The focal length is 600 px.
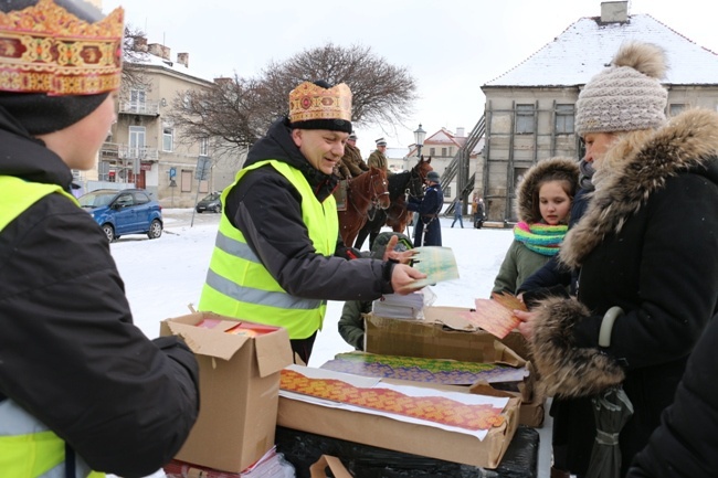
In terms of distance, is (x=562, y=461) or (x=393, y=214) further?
(x=393, y=214)

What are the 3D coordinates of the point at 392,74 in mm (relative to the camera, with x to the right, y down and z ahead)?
(1300, -6351, 23156)

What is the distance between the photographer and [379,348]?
103 inches

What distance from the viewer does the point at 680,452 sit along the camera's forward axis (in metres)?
1.03

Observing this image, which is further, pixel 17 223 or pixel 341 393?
pixel 341 393

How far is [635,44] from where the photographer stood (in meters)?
2.32

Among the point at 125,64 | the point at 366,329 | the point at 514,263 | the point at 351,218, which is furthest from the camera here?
the point at 125,64

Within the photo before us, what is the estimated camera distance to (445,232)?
813 inches

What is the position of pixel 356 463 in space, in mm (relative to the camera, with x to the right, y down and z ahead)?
(-8, 689, 1843)

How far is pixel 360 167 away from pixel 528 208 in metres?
7.46

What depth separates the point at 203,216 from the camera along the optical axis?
3206cm

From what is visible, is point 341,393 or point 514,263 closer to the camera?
point 341,393

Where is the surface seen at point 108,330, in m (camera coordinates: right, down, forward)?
(-0.41, 0.15, 0.99)

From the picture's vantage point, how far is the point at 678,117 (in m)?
2.00

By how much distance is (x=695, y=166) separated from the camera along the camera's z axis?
6.03 ft

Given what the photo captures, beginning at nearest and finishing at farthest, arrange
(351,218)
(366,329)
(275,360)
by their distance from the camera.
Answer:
1. (275,360)
2. (366,329)
3. (351,218)

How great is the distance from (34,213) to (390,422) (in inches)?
46.9

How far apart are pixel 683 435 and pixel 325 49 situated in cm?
2277

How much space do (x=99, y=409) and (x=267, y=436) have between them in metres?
0.95

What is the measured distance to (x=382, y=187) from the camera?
963cm

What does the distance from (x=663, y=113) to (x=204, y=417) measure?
75.4 inches

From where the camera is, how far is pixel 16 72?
100 centimetres

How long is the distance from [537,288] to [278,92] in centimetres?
1985
